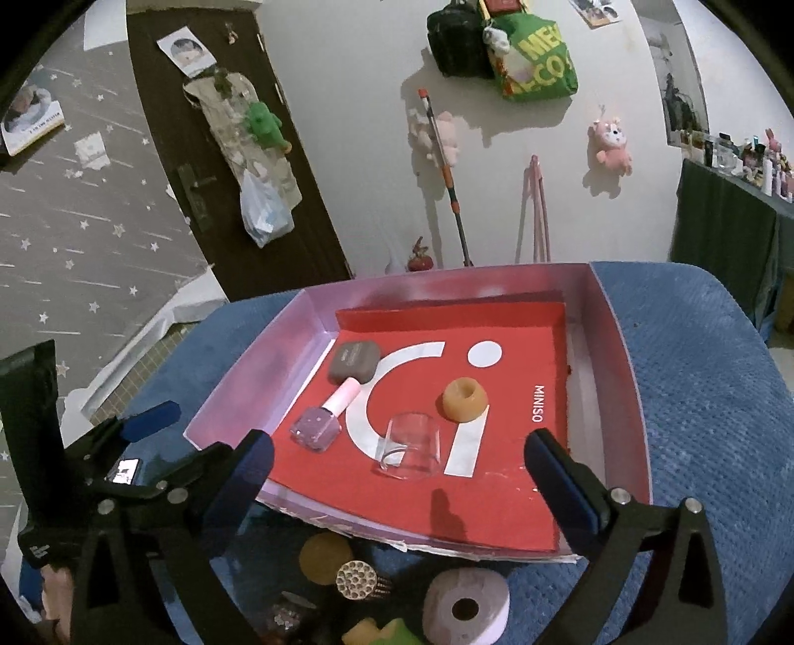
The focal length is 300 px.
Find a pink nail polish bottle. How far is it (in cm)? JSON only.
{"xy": [323, 419], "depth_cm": 24.8}
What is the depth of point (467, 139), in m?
1.075
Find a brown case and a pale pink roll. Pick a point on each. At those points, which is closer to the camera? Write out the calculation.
Brown case: pixel (353, 362), depth ~ 30.0 cm
Pale pink roll: pixel (467, 602), depth ~ 11.5 cm
Comparison: 11.5 < 30.0
Closer to the camera: pale pink roll
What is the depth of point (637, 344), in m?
0.225
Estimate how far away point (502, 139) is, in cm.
102.6
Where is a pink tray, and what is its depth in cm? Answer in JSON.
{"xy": [620, 372], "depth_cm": 15.4}
